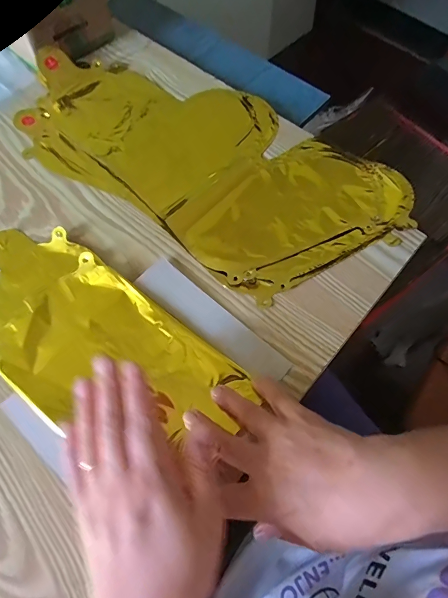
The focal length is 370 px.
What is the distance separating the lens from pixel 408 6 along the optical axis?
2061 mm

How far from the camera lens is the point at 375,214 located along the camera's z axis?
1.310 ft

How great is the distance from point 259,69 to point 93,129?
270 mm

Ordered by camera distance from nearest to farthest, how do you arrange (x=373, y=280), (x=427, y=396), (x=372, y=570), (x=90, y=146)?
1. (x=372, y=570)
2. (x=373, y=280)
3. (x=90, y=146)
4. (x=427, y=396)

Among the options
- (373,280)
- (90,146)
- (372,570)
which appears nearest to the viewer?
(372,570)

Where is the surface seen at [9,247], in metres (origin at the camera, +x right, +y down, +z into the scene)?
(-0.222, -0.054, 0.383)

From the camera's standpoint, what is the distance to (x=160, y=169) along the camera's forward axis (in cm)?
42.8

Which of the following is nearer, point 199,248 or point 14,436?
point 14,436

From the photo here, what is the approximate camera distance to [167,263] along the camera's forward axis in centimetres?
36.7

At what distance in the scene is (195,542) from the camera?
0.205 meters

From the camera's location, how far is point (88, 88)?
18.86 inches

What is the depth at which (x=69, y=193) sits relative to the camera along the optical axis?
1.360 ft

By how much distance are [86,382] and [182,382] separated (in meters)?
0.086

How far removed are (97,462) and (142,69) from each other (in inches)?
19.54

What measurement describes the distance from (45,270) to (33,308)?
42mm

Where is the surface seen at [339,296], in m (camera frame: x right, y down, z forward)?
(0.113, -0.002, 0.361)

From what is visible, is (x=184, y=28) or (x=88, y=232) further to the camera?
(x=184, y=28)

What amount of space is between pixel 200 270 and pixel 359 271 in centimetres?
16.0

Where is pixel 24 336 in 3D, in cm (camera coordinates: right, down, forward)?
(-18.2, 3.4, 33.7)

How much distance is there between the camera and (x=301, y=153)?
0.439 m

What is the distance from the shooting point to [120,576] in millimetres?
197

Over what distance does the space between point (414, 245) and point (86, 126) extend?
40.8 centimetres

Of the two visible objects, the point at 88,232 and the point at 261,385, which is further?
the point at 88,232
